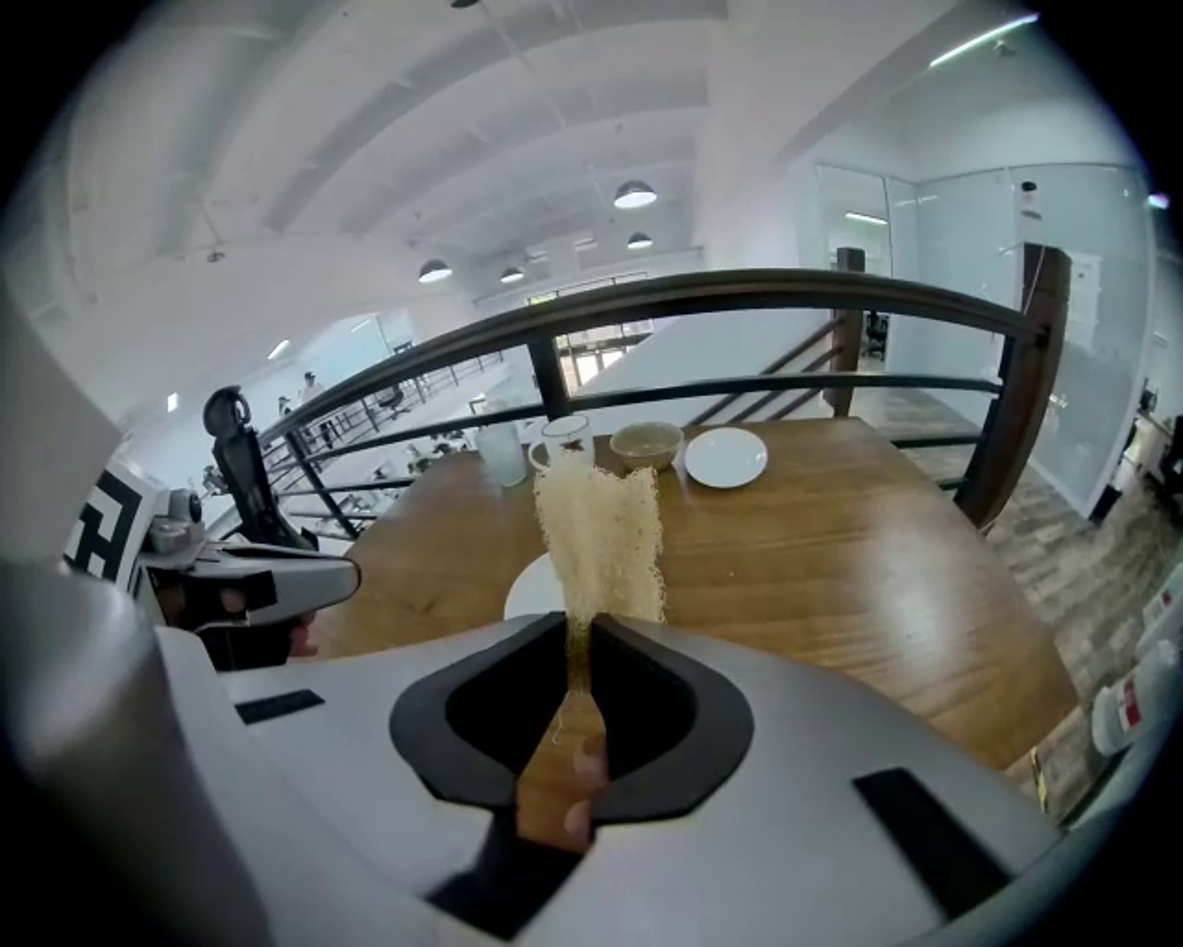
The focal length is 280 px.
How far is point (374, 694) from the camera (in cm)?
4.3
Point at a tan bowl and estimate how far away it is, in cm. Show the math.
Pixel: (651, 442)
Opposite edges: (610, 446), (679, 446)
Apparent size = 679 - 610 = 69 px
Physical size ≈ 11.1 cm
Distance from the camera = focal length · physical size / apparent size = 280 · 11.1 / 69 = 45.0 cm
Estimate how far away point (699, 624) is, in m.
0.231
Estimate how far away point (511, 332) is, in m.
0.552
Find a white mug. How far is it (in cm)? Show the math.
Pixel: (568, 431)
Opposite edges: (530, 444), (593, 439)
Apparent size = √((593 - 530)² + (444 - 439)²) = 63 px
Physical size ≈ 10.1 cm
Distance from the camera = focal length · physical size / apparent size = 280 · 10.1 / 63 = 44.9 cm
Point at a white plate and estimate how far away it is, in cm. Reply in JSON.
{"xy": [725, 459], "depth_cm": 41.7}
